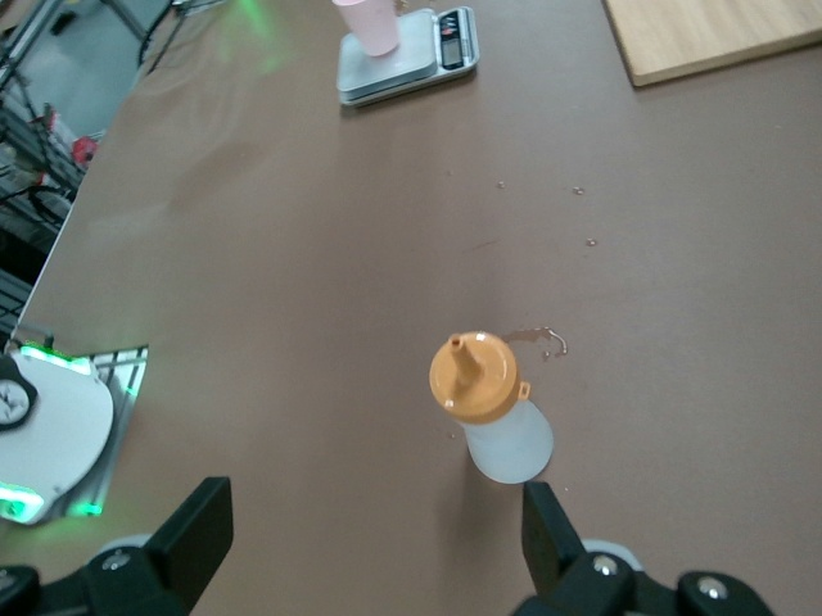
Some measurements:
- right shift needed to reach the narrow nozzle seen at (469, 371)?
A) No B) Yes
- B) Yes
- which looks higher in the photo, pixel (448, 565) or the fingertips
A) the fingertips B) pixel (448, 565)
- A) the fingertips
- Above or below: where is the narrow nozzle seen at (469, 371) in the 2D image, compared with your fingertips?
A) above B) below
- A) above
